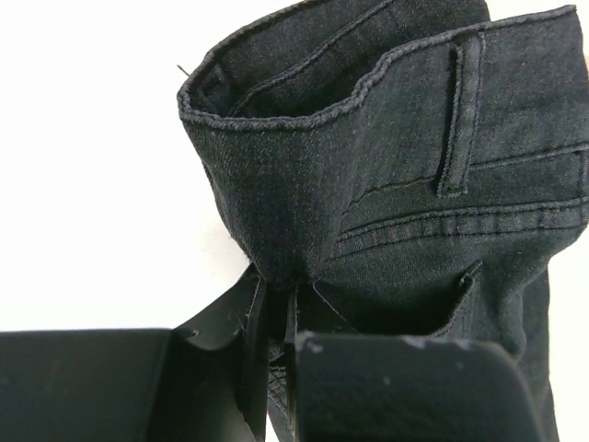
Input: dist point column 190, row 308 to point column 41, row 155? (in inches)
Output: 4.4 inches.
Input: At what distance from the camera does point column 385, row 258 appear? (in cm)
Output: 15.7 centimetres.
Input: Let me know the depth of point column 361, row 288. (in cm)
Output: 15.7 centimetres.
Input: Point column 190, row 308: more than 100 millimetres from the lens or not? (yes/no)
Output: Yes.
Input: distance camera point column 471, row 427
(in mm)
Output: 30 millimetres.
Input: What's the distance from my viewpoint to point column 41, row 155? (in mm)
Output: 175 millimetres.
